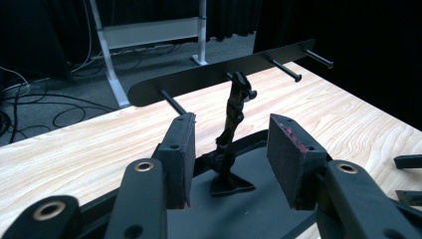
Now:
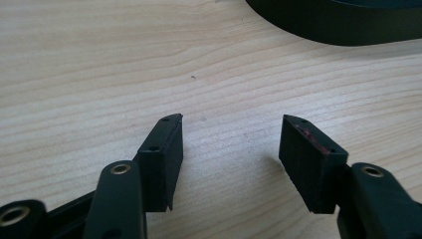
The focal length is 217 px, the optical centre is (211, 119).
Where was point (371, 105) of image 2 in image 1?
out of view
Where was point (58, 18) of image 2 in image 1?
out of view
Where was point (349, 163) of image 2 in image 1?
on the gripper
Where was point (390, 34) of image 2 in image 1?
out of view
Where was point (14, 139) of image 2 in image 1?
out of view
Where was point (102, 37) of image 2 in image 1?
out of view
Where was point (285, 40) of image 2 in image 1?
out of view
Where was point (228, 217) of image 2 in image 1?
out of view
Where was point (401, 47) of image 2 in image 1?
out of view
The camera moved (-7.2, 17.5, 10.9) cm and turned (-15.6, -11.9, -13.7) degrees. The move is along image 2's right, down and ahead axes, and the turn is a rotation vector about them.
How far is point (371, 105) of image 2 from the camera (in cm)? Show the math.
In image 1: out of view, so can't triangulate
Depth by eye ~ 13.3 cm
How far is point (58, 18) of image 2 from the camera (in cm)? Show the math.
In image 1: out of view, so can't triangulate
Depth by eye ~ 15.7 cm
